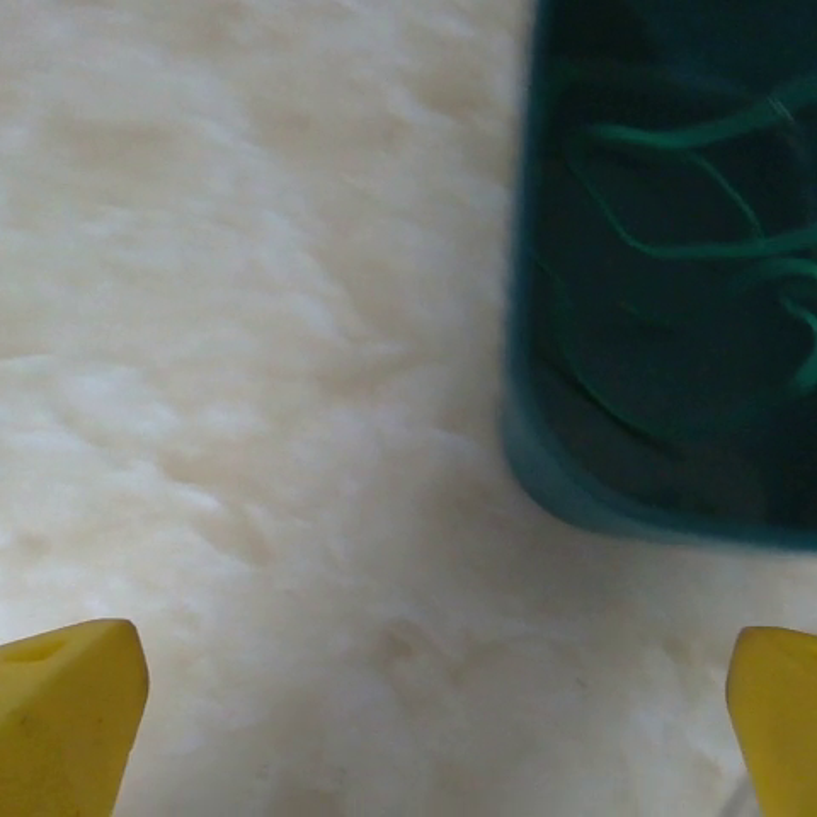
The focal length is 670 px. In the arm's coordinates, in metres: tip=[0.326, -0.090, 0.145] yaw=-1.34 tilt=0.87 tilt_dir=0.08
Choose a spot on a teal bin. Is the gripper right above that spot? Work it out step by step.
Teal bin: at (579, 477)
Where the gripper would land: (365, 680)
Gap right in the image ≈ 0.049 m
Gap up in the image ≈ 0.049 m
Image right, in the arm's axes = (cos(yaw), sin(yaw)) = (cos(-1.34), sin(-1.34)) = (0.229, -0.973)
Image up, in the arm's axes = (-sin(yaw), cos(yaw)) = (0.973, 0.229)
Move = gap right * image right + gap up * image up = 0.049 * (0.229, -0.973) + 0.049 * (0.973, 0.229) = (0.059, -0.036) m
New position = tip + move = (0.326, -0.090) + (0.059, -0.036) = (0.385, -0.126) m
Distance to move = sqrt(0.059^2 + (-0.036)^2) = 0.069 m
Lined up (within 0.02 m)? 0.069 >= 0.02, so no
